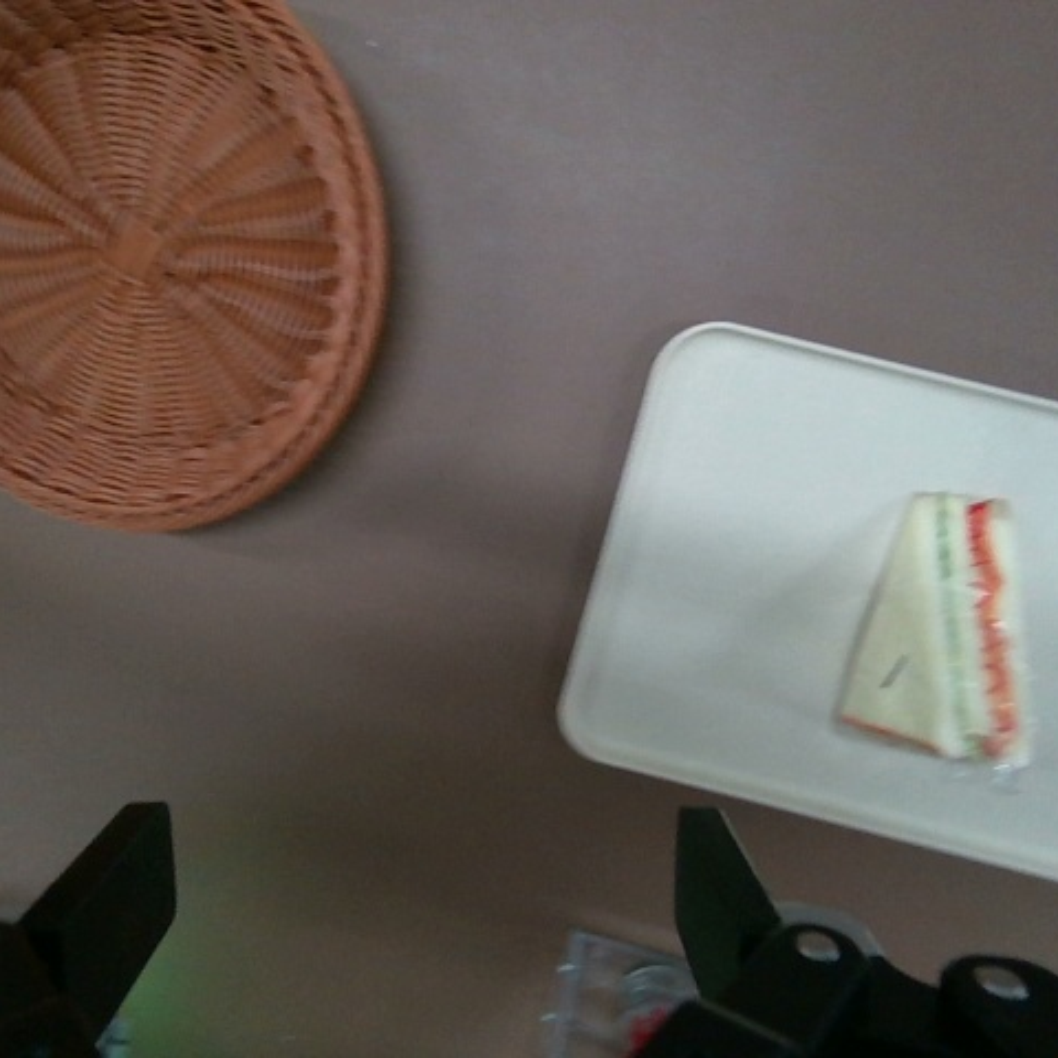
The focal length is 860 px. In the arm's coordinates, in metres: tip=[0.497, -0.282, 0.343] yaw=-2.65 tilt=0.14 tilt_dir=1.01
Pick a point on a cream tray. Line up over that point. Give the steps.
Cream tray: at (754, 508)
Where the gripper would land: (542, 494)
Offset right in the picture ≈ 0.118 m
Offset up in the picture ≈ -0.006 m
Picture right, in the arm's axes = (cos(yaw), sin(yaw)) = (cos(-2.65), sin(-2.65)) = (-0.882, -0.472)
Picture up, in the arm's axes = (-sin(yaw), cos(yaw)) = (0.472, -0.882)
Move = offset right · picture right + offset up · picture up = 0.118 · (-0.882, -0.472) + (-0.006) · (0.472, -0.882) = (-0.107, -0.050) m
Target = tip + move = (0.497, -0.282) + (-0.107, -0.050) = (0.390, -0.332) m
Distance to move = √((-0.107)² + (-0.050)²) = 0.118 m
Lined up already (within 0.02 m)? 0.118 ≥ 0.02, so no
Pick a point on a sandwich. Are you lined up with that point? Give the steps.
Sandwich: at (942, 629)
Where the gripper would land: (542, 494)
Offset right in the picture ≈ 0.201 m
Offset up in the picture ≈ -0.053 m
Picture right, in the arm's axes = (cos(yaw), sin(yaw)) = (cos(-2.65), sin(-2.65)) = (-0.882, -0.472)
Picture up, in the arm's axes = (-sin(yaw), cos(yaw)) = (0.472, -0.882)
Move = offset right · picture right + offset up · picture up = 0.201 · (-0.882, -0.472) + (-0.053) · (0.472, -0.882) = (-0.202, -0.048) m
Target = tip + move = (0.497, -0.282) + (-0.202, -0.048) = (0.295, -0.330) m
Distance to move = √((-0.202)² + (-0.048)²) = 0.208 m
Lined up (within 0.02 m)? 0.208 ≥ 0.02, so no
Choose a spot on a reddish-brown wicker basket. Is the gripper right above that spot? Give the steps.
Reddish-brown wicker basket: at (115, 254)
Where the gripper would land: (542, 494)
Offset right in the picture ≈ -0.236 m
Offset up in the picture ≈ 0.135 m
Picture right, in the arm's axes = (cos(yaw), sin(yaw)) = (cos(-2.65), sin(-2.65)) = (-0.882, -0.472)
Picture up, in the arm's axes = (-sin(yaw), cos(yaw)) = (0.472, -0.882)
Move = offset right · picture right + offset up · picture up = -0.236 · (-0.882, -0.472) + 0.135 · (0.472, -0.882) = (0.272, -0.008) m
Target = tip + move = (0.497, -0.282) + (0.272, -0.008) = (0.769, -0.290) m
Distance to move = √(0.272² + (-0.008)²) = 0.272 m
Lined up (within 0.02 m)? 0.272 ≥ 0.02, so no
